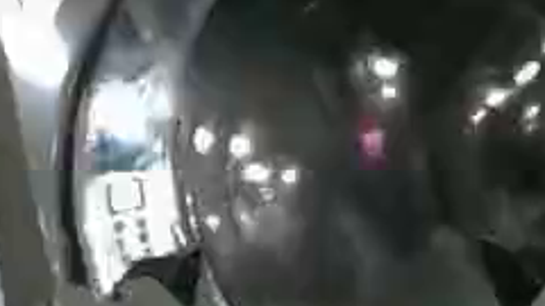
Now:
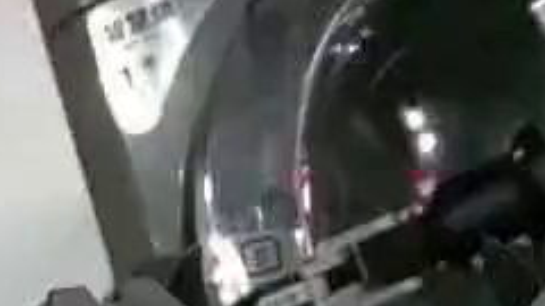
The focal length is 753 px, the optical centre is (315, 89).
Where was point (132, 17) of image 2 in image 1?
out of view
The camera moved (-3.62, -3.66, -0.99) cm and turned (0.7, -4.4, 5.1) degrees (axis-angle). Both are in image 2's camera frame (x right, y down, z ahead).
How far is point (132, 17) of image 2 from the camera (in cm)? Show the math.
Match in image 1: out of view, so can't triangulate
Depth ≈ 57.5 cm
